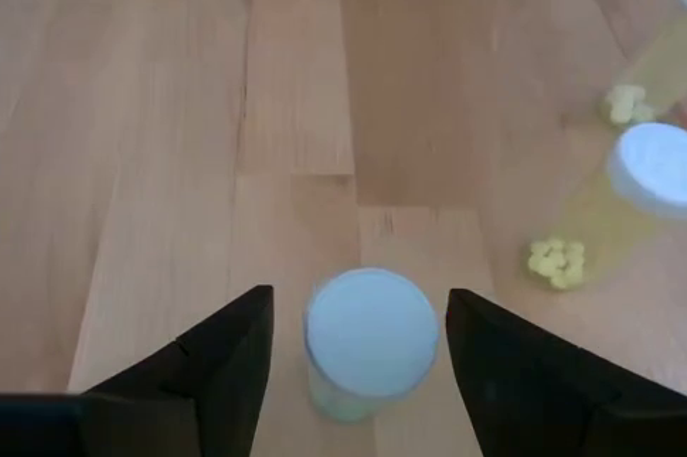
[INFO] measured fingertip distance to the white cap @ (370, 337) (cm): 2.1
